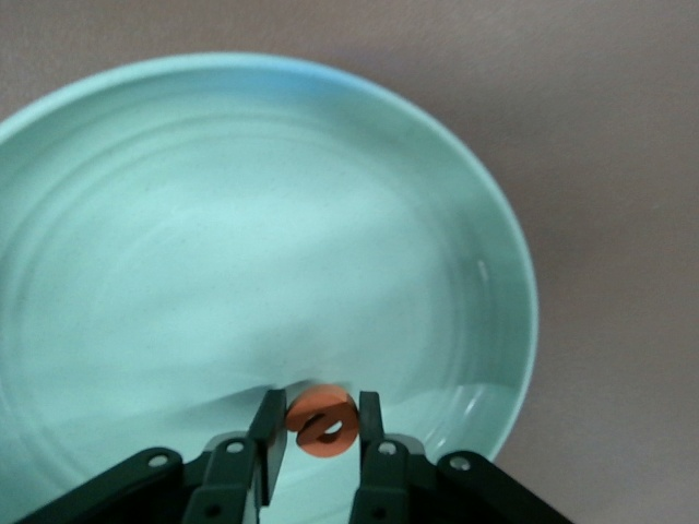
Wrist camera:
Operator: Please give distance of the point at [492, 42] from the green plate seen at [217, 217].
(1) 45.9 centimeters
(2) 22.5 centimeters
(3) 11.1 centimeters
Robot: 3
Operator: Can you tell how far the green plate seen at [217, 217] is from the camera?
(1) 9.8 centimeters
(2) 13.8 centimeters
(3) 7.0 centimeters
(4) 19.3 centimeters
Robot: 2
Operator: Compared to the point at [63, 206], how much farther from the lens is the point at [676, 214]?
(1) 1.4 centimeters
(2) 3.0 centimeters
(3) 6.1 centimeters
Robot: 3
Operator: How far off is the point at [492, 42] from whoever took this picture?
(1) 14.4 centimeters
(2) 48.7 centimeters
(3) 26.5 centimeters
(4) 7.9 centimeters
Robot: 1
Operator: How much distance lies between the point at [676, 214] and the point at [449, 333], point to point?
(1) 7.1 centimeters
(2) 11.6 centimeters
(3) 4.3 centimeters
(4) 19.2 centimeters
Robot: 2
